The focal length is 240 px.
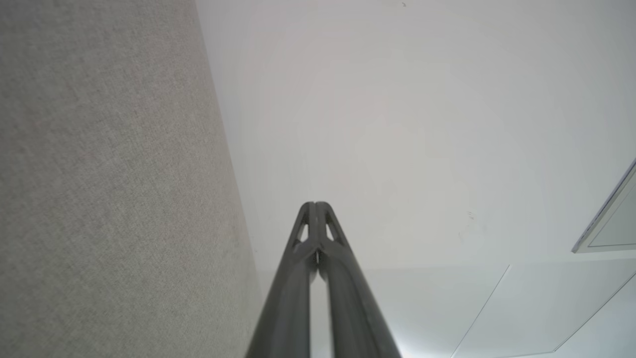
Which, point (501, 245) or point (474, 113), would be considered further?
point (501, 245)

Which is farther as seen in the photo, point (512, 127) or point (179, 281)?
point (512, 127)

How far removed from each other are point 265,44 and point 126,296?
1.491 feet

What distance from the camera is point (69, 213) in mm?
135

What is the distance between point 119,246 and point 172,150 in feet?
0.308

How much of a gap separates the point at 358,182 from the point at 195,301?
1.447ft

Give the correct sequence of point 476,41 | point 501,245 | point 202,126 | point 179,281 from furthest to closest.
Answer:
point 501,245
point 476,41
point 202,126
point 179,281

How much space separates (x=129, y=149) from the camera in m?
0.178

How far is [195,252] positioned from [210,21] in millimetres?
425

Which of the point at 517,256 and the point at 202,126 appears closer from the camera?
the point at 202,126

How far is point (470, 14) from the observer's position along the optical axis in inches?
16.78

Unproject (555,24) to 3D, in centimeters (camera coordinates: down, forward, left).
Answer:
(-26.6, 42.7, -44.0)

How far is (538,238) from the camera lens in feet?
2.193

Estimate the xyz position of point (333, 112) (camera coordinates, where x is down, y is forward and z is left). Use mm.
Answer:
(-124, 535, -35)

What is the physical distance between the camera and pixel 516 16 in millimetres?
418

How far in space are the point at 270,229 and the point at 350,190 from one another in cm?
27.5

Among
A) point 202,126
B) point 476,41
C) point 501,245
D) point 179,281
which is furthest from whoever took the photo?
point 501,245

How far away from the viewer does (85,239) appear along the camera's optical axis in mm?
144

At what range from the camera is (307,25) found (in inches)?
18.01

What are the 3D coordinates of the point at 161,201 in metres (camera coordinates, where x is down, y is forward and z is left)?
(0.028, 0.212, 0.136)

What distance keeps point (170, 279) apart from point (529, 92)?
66.8cm

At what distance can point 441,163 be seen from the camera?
1.902 feet

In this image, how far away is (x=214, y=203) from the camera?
0.317m
